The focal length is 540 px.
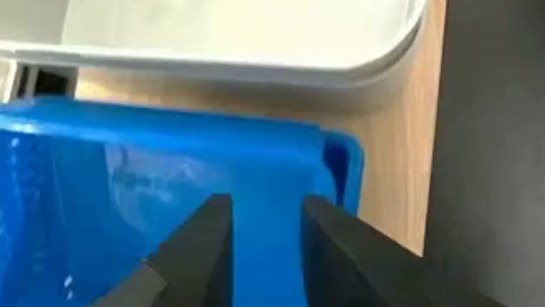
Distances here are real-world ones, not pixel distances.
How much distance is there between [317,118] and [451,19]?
0.092m

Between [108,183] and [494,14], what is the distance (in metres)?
0.221

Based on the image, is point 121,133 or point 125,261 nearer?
point 121,133

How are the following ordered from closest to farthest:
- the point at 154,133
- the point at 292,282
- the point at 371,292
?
the point at 371,292 < the point at 154,133 < the point at 292,282

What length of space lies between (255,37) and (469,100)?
0.377 feet

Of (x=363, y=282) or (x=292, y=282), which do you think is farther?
(x=292, y=282)

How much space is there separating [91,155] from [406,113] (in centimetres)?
16.3

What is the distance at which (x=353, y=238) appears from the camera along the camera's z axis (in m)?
0.086

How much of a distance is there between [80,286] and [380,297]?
266mm

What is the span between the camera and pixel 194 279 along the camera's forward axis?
0.228 ft

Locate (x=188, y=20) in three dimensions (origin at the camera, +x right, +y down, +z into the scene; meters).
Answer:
(-0.048, -0.074, 0.294)

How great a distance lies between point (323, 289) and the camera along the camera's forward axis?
0.293 ft

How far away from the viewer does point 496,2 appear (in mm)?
284

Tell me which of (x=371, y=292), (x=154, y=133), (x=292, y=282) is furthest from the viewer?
(x=292, y=282)

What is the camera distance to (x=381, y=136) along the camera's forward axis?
0.258 m

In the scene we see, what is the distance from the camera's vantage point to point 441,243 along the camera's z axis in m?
0.285

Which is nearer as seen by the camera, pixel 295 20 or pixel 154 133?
pixel 154 133

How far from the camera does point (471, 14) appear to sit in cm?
28.7

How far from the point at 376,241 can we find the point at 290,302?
200mm

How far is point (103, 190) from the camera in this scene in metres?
0.287

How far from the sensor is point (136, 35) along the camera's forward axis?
30.0 centimetres

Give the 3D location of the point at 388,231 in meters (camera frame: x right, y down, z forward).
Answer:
(0.052, 0.035, 0.252)

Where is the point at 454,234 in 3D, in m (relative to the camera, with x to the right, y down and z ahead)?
(0.091, 0.041, 0.284)
